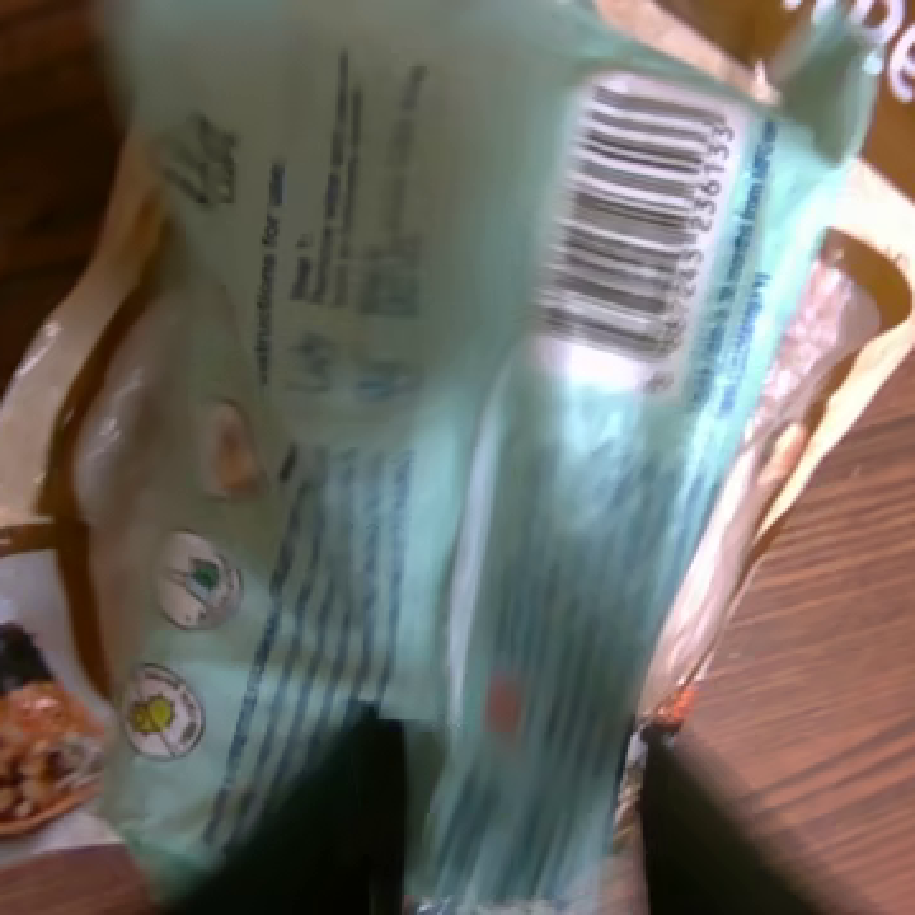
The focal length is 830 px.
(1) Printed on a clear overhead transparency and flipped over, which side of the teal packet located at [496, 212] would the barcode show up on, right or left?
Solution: left
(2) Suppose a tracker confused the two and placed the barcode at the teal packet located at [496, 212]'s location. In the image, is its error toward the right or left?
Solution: left
